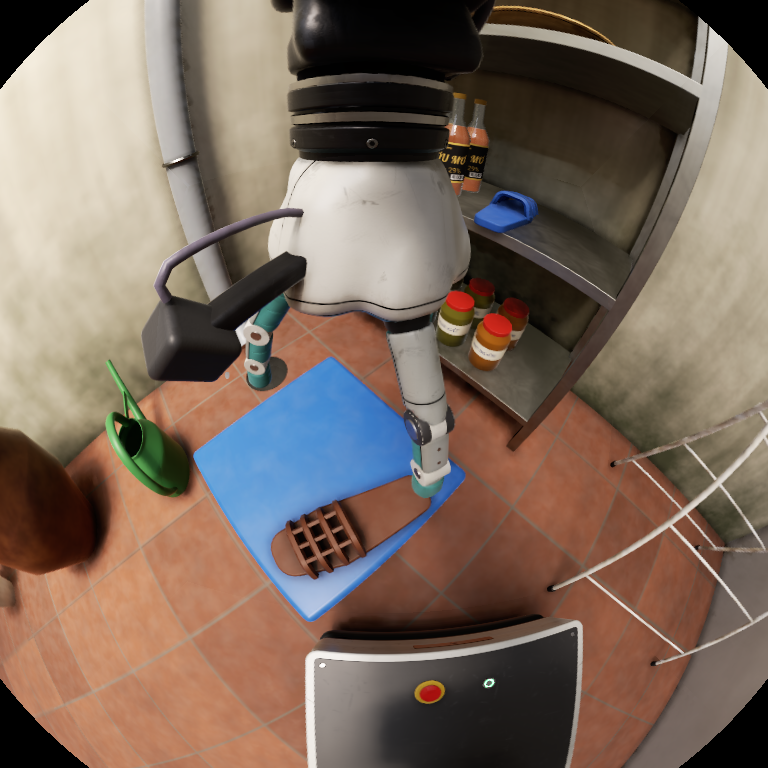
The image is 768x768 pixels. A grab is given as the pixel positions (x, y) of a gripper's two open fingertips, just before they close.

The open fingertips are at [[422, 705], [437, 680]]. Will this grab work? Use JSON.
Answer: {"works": true}

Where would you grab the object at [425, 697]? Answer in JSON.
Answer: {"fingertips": [[412, 699], [447, 685]]}

